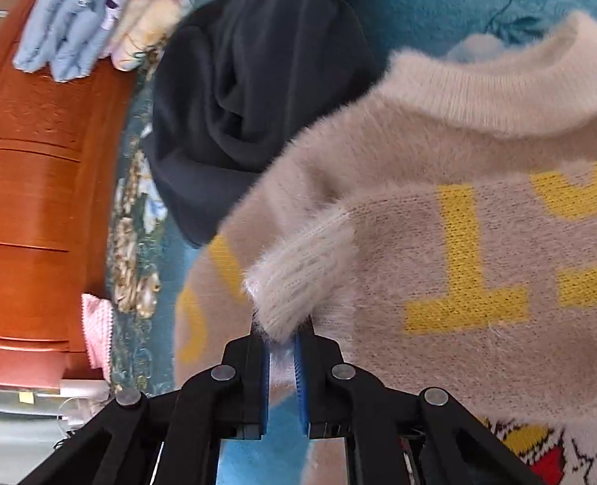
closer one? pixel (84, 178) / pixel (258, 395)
pixel (258, 395)
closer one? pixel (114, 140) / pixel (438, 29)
pixel (438, 29)
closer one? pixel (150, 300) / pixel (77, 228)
pixel (150, 300)
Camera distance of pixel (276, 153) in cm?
21.0 cm
